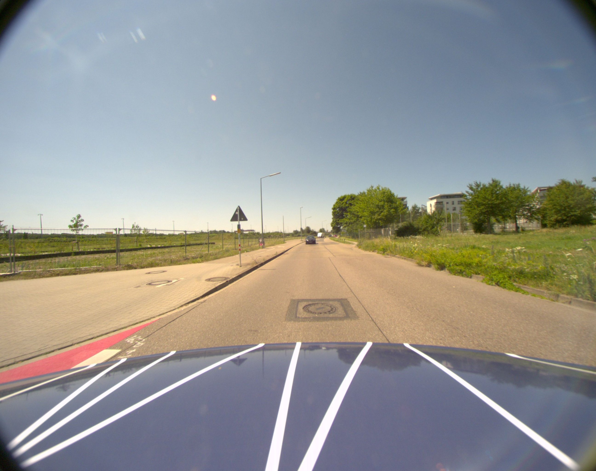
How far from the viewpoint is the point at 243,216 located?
32.3ft

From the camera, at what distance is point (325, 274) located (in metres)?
8.51

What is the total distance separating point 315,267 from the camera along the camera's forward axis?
407 inches

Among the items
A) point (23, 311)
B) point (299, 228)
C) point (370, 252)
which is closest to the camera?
point (23, 311)

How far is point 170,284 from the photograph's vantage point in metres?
7.08

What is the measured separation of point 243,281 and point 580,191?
5931 cm

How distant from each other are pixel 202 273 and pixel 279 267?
3.68 m

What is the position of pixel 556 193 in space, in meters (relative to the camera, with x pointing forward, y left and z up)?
(38.46, -47.32, 8.12)

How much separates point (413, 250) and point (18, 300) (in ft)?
49.6

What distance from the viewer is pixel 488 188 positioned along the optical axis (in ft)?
109

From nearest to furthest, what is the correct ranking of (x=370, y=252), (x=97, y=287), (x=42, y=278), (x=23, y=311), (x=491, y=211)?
(x=23, y=311)
(x=97, y=287)
(x=42, y=278)
(x=370, y=252)
(x=491, y=211)

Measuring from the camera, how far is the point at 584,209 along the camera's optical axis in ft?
116

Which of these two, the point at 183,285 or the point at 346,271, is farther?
the point at 346,271

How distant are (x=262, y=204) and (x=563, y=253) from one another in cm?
2305

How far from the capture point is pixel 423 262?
9105 mm

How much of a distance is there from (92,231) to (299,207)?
4440 centimetres

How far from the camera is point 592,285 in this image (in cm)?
394

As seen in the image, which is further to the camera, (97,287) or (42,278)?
(42,278)

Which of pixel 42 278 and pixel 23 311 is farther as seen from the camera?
pixel 42 278

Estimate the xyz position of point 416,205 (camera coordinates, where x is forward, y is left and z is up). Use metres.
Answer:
(77.91, -43.80, 12.09)

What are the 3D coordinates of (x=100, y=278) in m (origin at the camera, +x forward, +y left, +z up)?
(8.75, 8.29, -1.69)

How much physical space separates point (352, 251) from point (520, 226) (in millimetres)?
56440

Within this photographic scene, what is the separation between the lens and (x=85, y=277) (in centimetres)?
911
